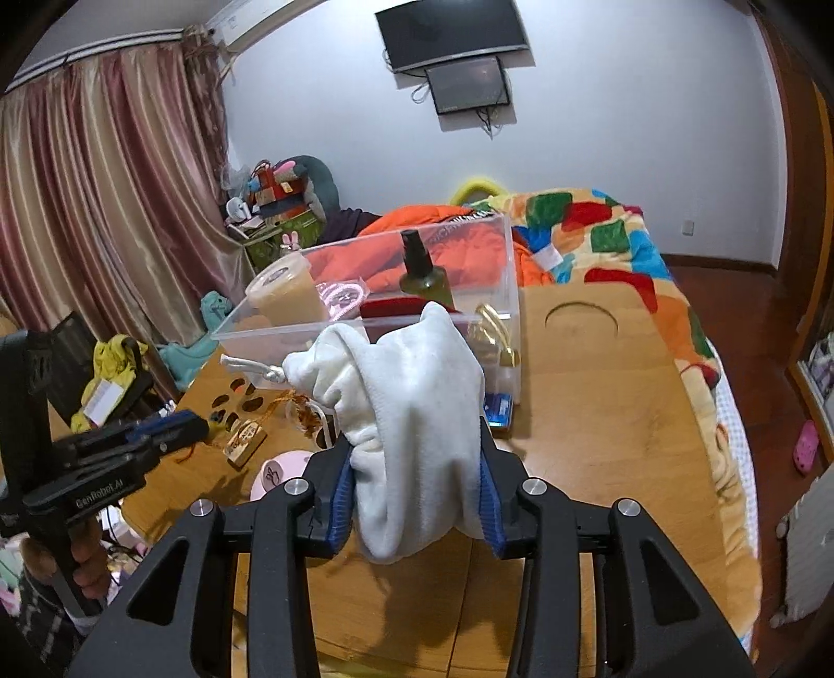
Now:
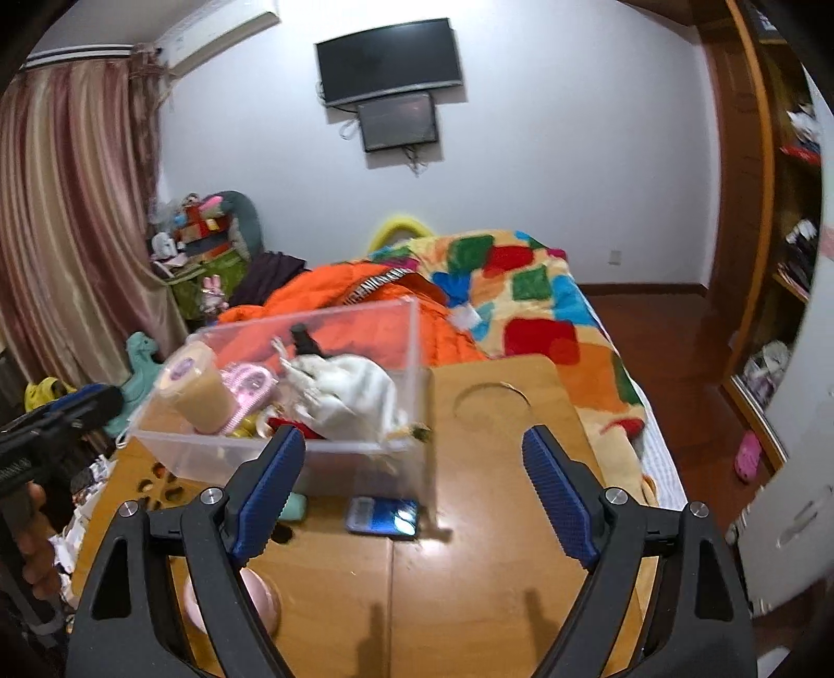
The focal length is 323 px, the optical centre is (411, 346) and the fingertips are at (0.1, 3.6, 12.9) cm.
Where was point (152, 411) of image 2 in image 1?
[242, 314]
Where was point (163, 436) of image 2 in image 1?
[253, 332]
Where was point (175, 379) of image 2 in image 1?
[269, 284]
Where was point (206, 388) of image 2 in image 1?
[300, 292]
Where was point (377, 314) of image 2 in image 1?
[467, 238]
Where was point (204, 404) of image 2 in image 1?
[297, 308]
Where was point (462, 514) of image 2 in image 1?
[554, 415]
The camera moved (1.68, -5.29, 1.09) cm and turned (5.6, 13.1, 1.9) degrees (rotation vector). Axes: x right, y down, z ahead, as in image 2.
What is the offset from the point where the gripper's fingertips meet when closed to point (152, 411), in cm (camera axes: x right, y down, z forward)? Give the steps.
In image 1: (242, 314)
Lens distortion: too large to triangulate
Estimated depth ≈ 22.6 cm
Right of the camera ≈ -24.2 cm
Down from the camera ≈ 6.1 cm
From the fingertips = (right, down, depth) - fingertips = (-24.2, 6.1, 22.6) - (0.1, 3.6, 12.9) = (-24.3, 2.5, 9.7) cm
If I closed now, would that point be between the fingertips? no
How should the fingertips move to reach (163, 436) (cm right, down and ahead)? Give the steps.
In image 1: (253, 332)
Lens distortion: too large to triangulate
Estimated depth ≈ 18.7 cm
Right of the camera ≈ -19.0 cm
Down from the camera ≈ 7.0 cm
From the fingertips = (right, down, depth) - fingertips = (-19.0, 7.0, 18.7) - (0.1, 3.6, 12.9) = (-19.1, 3.4, 5.8) cm
If I closed now, would that point be between the fingertips? no
